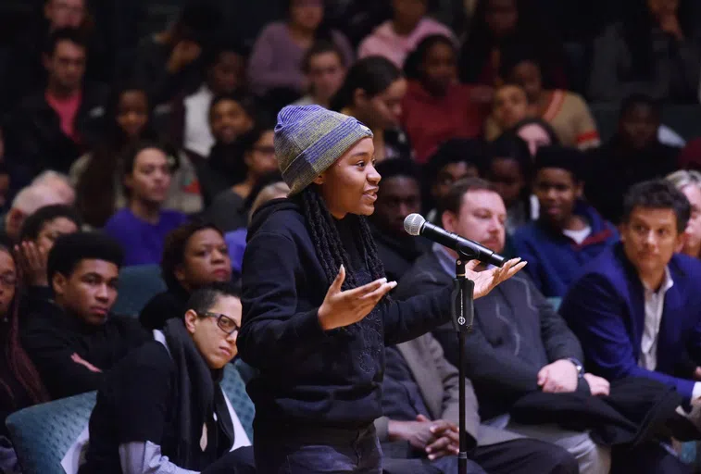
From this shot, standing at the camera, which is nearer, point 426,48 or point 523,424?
point 523,424

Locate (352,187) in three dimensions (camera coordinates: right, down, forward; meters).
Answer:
(0.00, -0.11, 5.38)

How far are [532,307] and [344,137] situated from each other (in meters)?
3.30

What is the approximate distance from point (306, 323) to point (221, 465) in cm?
200

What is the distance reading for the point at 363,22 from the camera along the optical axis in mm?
15242

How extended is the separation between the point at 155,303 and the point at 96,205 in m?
3.16

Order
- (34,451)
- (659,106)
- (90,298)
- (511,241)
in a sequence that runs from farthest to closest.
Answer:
(659,106), (511,241), (90,298), (34,451)

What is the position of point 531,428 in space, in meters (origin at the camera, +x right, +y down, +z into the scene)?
(0.61, 0.64, 7.98)

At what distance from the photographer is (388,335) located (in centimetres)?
552

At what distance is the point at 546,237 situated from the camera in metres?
10.5

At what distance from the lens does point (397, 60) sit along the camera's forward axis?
46.7 ft

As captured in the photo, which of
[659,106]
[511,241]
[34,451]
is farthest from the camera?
[659,106]

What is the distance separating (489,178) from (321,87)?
85.0 inches

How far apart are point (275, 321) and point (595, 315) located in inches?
146

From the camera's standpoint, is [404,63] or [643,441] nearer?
[643,441]

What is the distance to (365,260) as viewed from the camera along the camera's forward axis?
559 centimetres

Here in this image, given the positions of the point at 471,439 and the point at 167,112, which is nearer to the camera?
the point at 471,439

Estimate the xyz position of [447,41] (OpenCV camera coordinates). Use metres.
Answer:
(0.55, -1.10, 13.43)

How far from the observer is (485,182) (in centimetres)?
856

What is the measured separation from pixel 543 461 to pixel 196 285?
1.92 metres

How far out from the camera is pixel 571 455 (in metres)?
7.75

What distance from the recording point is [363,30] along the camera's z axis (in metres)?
15.2

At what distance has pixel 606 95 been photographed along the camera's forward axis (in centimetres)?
1446
